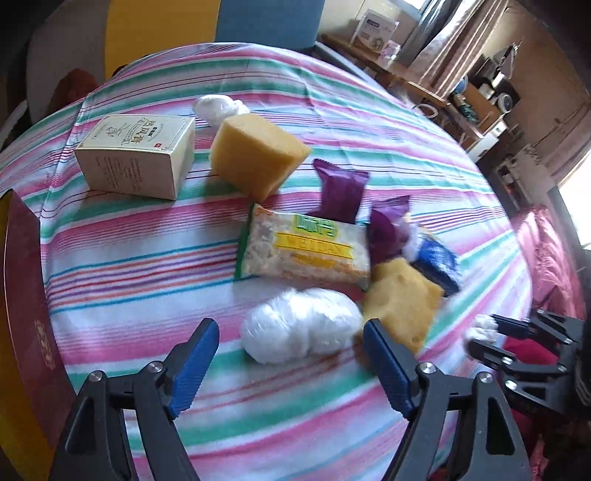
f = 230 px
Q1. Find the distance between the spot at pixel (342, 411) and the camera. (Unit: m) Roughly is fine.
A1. 0.14 metres.

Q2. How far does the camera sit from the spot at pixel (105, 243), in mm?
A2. 136 millimetres, roughly.

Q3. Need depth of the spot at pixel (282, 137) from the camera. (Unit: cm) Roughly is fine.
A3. Approximately 16 centimetres.

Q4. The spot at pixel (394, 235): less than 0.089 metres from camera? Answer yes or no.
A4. no

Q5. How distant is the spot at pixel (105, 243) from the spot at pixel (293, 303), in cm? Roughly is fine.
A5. Best guess: 15 centimetres.

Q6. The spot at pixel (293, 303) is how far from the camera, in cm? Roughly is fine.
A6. Somewhere near 13 centimetres.

